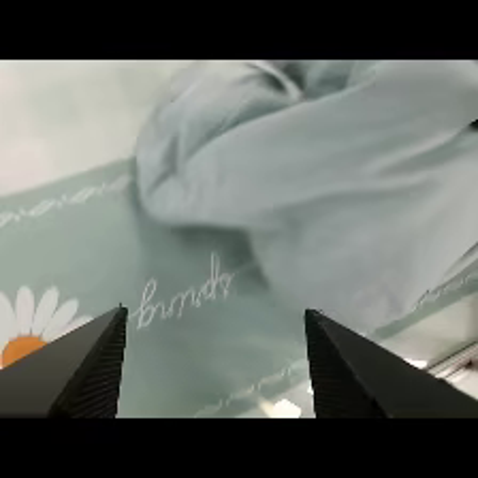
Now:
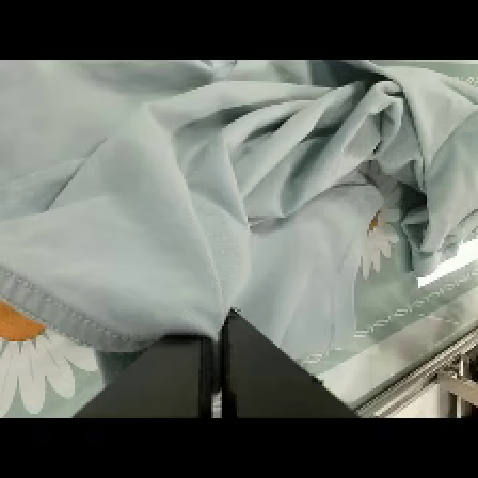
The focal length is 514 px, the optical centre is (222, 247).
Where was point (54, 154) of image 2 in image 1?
[26, 256]
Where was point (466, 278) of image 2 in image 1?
out of view
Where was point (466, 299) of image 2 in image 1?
out of view
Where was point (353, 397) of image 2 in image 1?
hidden
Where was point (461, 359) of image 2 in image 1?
out of view
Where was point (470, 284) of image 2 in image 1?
out of view
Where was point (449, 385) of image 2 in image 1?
out of view
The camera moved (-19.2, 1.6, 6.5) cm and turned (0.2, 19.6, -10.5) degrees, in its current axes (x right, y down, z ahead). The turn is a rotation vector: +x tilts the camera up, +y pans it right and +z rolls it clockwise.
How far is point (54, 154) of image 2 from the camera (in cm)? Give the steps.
Match in image 1: (26, 256)
Lens distortion: small
Corrected for the turn = (26, 256) rotated by (-0.2, -19.6, 10.5) degrees = (-213, 197)
Shift in x = -213 - 54 = -267 px
Pixels from centre = -213 - 222 = -435 px
Depth = (focal length * move right - pixels from centre * move ahead) / shift = (514 * (-19.2) - (-435) * 6.5) / (-267) = (-9868.8 - (-2827.5)) / (-267) = -7041.3 / (-267) = 26.4 cm
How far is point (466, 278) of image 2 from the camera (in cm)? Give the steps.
Match in image 1: out of view, so can't triangulate
Depth by eye ≈ 58.9 cm
